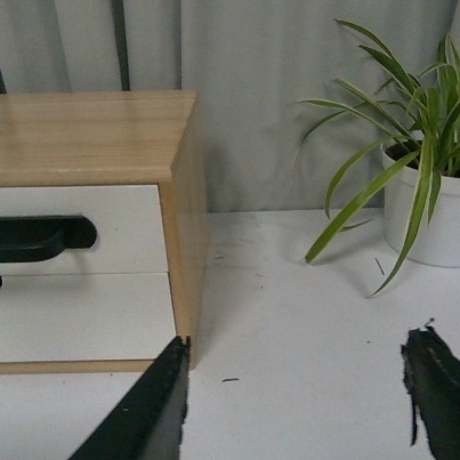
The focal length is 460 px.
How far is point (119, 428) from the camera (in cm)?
7.1
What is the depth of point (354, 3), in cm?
54.4
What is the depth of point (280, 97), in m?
0.609
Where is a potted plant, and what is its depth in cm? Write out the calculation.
Location: (443, 158)
Endpoints: (452, 264), (454, 42)
Size in the image = sqrt((454 - 452)^2 + (264 - 42)^2) = 222 px
True size ≈ 27.1 cm
Distance = focal length * true size / size in the image = 460 * 27.1 / 222 = 56.2 cm
